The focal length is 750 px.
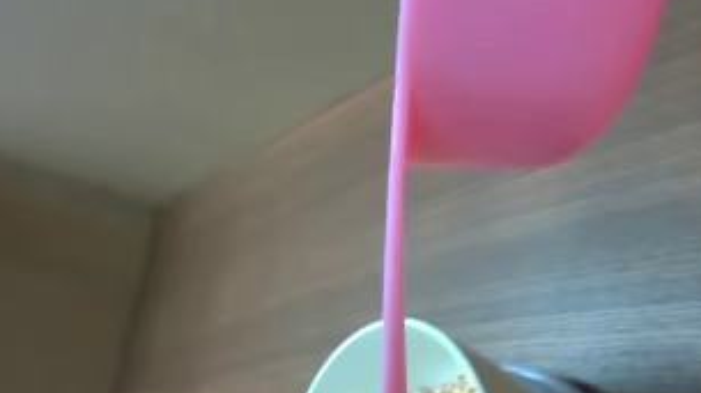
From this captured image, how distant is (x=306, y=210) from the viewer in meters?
0.701

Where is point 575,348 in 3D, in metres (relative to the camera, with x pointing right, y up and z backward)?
(0.119, -0.080, -0.384)

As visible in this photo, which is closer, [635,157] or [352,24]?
[635,157]

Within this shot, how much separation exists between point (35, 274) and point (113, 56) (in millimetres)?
453

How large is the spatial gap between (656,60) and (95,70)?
53.3cm

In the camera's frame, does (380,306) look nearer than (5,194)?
Yes

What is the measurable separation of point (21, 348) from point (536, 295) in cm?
80.2

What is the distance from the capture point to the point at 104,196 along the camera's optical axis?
3.567ft

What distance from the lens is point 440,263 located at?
1.656 ft

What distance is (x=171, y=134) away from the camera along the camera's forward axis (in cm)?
85.6

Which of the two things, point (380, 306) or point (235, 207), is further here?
point (235, 207)

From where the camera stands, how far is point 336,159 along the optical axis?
681 mm

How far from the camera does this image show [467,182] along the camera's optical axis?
50.7 centimetres

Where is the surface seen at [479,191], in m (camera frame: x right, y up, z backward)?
(0.087, 0.003, -0.493)

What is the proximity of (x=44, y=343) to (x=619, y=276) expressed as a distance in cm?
85.2

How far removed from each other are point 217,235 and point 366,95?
0.303 meters

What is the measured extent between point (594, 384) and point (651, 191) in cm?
10.3

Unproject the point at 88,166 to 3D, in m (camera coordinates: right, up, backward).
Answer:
(-0.343, 0.039, -1.004)

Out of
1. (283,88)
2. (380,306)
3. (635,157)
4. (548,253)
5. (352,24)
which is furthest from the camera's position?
(283,88)

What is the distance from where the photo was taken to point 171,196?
106.6cm

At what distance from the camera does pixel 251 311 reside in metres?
0.738

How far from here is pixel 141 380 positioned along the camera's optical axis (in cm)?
95.9

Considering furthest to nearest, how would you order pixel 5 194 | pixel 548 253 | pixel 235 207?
pixel 5 194, pixel 235 207, pixel 548 253
